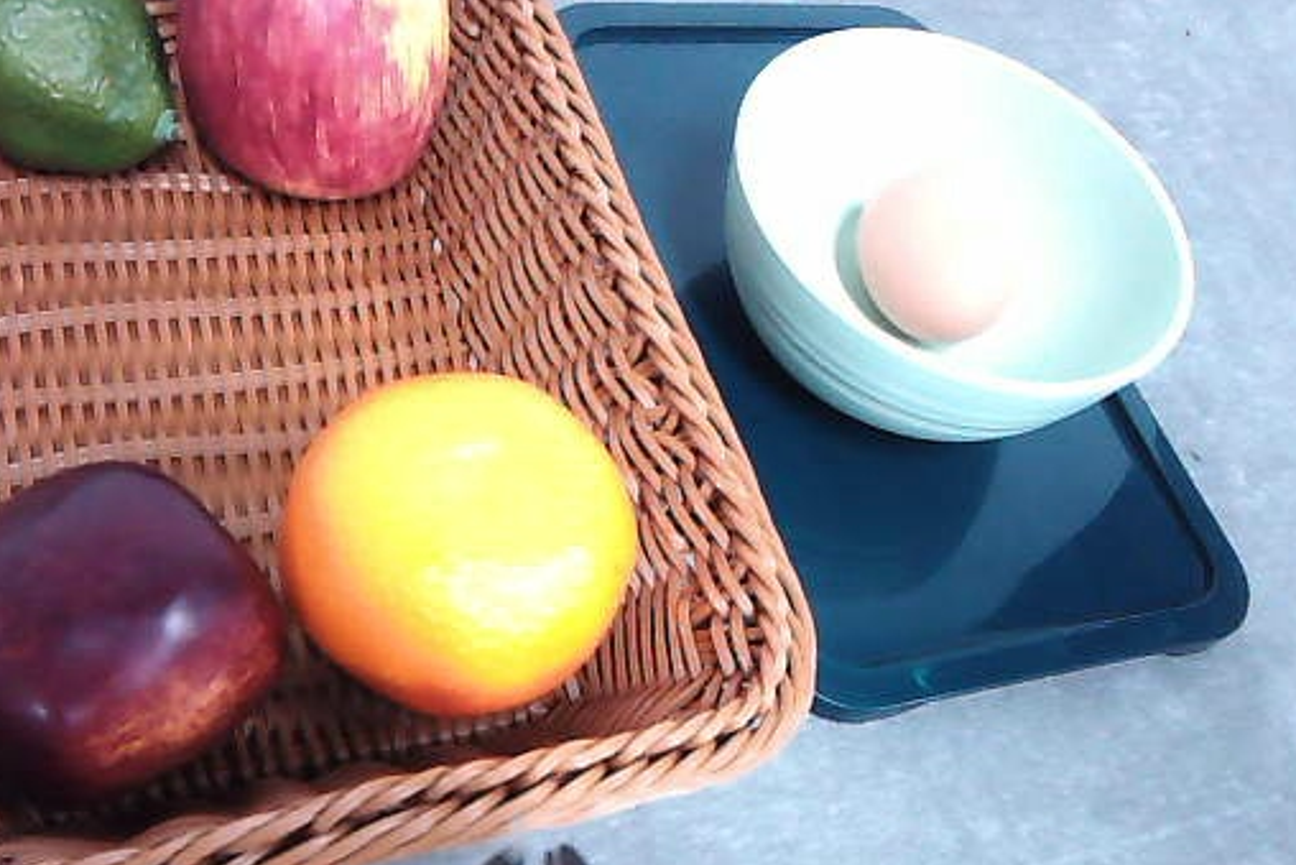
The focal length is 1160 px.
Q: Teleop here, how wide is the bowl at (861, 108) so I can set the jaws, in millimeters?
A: My estimate is 141 millimeters.
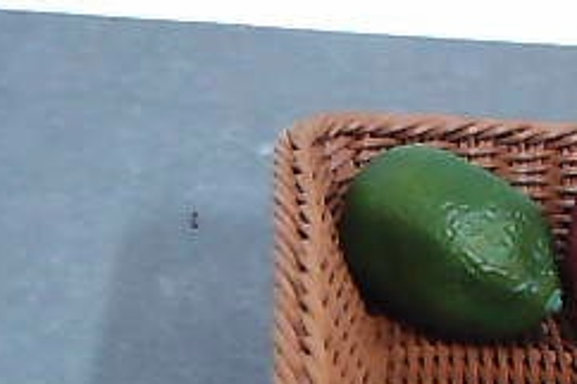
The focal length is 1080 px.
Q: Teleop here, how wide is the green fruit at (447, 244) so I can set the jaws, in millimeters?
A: My estimate is 56 millimeters.
